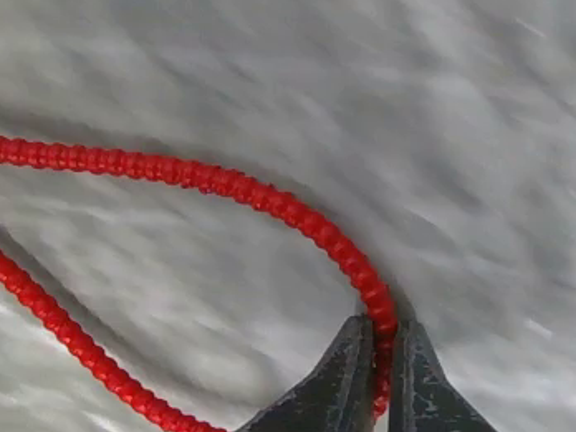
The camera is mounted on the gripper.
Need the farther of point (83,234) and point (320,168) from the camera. point (83,234)
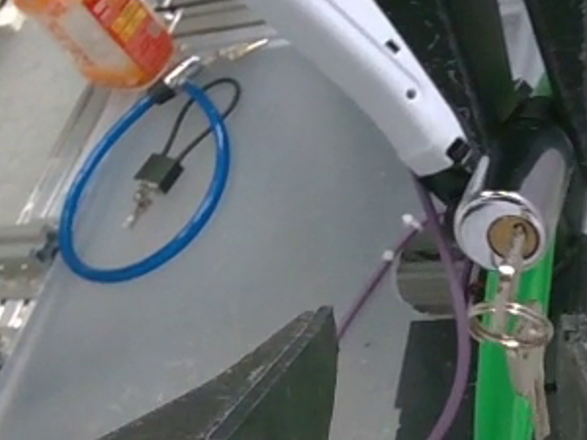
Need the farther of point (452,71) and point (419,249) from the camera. point (419,249)
